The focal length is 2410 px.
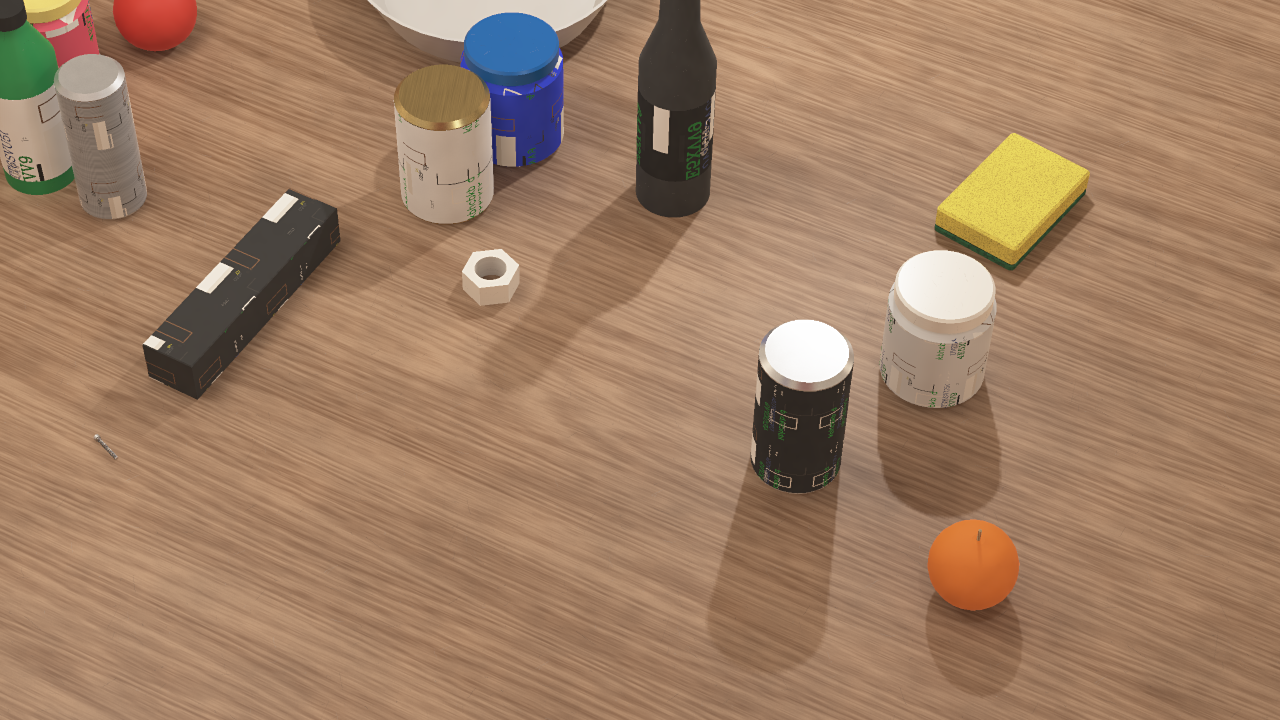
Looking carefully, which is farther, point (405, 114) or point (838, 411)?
point (405, 114)

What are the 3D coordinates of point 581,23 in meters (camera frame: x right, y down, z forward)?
(-0.049, -0.282, 2.025)

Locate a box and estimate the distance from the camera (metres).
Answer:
(241, 294), 1.809 metres

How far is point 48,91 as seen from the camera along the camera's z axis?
6.110 feet

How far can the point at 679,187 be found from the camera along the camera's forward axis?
6.232ft

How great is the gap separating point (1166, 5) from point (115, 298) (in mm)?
937

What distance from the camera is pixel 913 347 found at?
1.749 meters

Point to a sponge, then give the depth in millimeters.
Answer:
(1011, 201), 1906 millimeters

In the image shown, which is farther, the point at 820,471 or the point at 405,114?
the point at 405,114

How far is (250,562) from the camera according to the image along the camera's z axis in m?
1.692

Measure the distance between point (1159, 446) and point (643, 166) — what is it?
17.87 inches

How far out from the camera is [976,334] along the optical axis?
1.740 meters

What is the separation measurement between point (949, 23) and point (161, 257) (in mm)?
705

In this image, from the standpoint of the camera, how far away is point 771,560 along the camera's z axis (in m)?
1.701

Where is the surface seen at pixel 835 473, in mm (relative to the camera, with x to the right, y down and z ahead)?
(141, 82, 1742)

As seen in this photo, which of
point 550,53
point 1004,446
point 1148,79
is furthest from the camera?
point 1148,79

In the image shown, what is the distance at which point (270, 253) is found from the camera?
183.8 cm

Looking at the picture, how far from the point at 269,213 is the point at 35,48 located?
21.6 centimetres

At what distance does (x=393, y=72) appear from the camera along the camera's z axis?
2.032 meters
